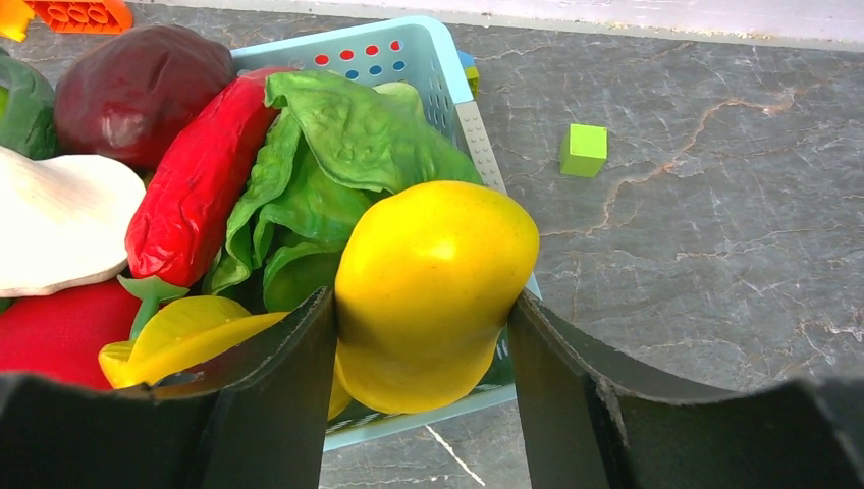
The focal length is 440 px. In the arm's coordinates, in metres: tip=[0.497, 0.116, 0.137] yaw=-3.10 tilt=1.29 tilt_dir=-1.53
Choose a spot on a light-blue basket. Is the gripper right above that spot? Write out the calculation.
Light-blue basket: pixel (394, 50)
Going straight down, the gripper lands at: (425, 295)
Gap right in the image ≈ -0.020 m
Gap up in the image ≈ 0.168 m
Image right, in the arm's axes = (cos(yaw), sin(yaw)) = (cos(-3.10), sin(-3.10)) = (-0.999, -0.042)
Image up, in the arm's axes = (-sin(yaw), cos(yaw)) = (0.042, -0.999)
Move = gap right * image right + gap up * image up = -0.020 * (-0.999, -0.042) + 0.168 * (0.042, -0.999) = (0.027, -0.167) m
Target = tip + move = (0.497, 0.116) + (0.027, -0.167) = (0.524, -0.051) m
Distance to move = sqrt(0.027^2 + (-0.167)^2) = 0.169 m
Lined up (within 0.02 m)? 0.169 >= 0.02, so no
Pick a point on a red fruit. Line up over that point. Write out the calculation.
Red fruit: pixel (58, 326)
Going straight down, the gripper lands at: (425, 295)
Gap right in the image ≈ -0.123 m
Gap up in the image ≈ -0.011 m
Image right, in the arm's axes = (cos(yaw), sin(yaw)) = (cos(-3.10), sin(-3.10)) = (-0.999, -0.042)
Image up, in the arm's axes = (-sin(yaw), cos(yaw)) = (0.042, -0.999)
Move = gap right * image right + gap up * image up = -0.123 * (-0.999, -0.042) + (-0.011) * (0.042, -0.999) = (0.122, 0.016) m
Target = tip + move = (0.497, 0.116) + (0.122, 0.016) = (0.619, 0.132) m
Distance to move = sqrt(0.122^2 + 0.016^2) = 0.123 m
Lined up already (within 0.02 m)? 0.123 >= 0.02, so no
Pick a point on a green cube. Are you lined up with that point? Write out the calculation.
Green cube: pixel (586, 140)
Going straight down, the gripper lands at: (425, 295)
Gap right in the image ≈ 0.104 m
Gap up in the image ≈ 0.134 m
Image right, in the arm's axes = (cos(yaw), sin(yaw)) = (cos(-3.10), sin(-3.10)) = (-0.999, -0.042)
Image up, in the arm's axes = (-sin(yaw), cos(yaw)) = (0.042, -0.999)
Move = gap right * image right + gap up * image up = 0.104 * (-0.999, -0.042) + 0.134 * (0.042, -0.999) = (-0.098, -0.138) m
Target = tip + move = (0.497, 0.116) + (-0.098, -0.138) = (0.399, -0.022) m
Distance to move = sqrt((-0.098)^2 + (-0.138)^2) = 0.169 m
Lined up (within 0.02 m)? 0.169 >= 0.02, so no
